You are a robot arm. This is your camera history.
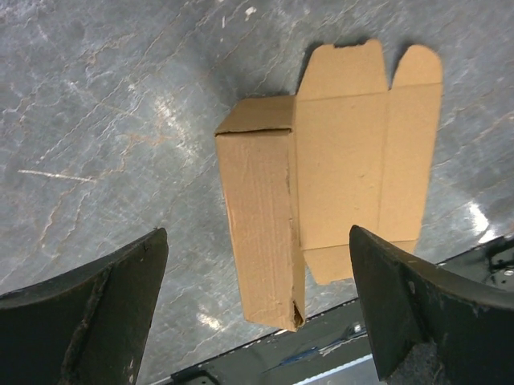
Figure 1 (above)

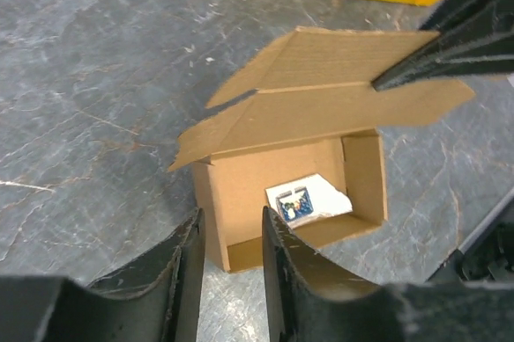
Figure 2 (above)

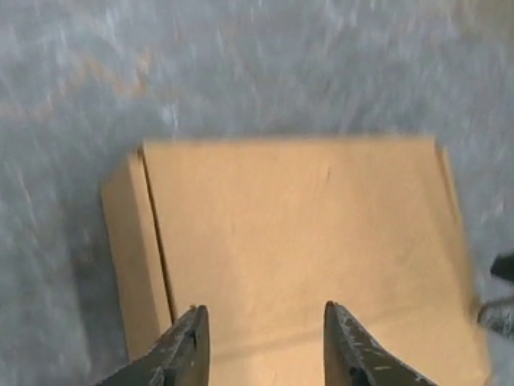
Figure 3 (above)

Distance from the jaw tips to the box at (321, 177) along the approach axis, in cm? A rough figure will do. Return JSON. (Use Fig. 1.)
{"value_cm": 14}

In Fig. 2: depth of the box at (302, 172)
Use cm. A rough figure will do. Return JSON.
{"value_cm": 37}

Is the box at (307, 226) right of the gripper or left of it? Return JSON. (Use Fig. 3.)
{"value": "right"}

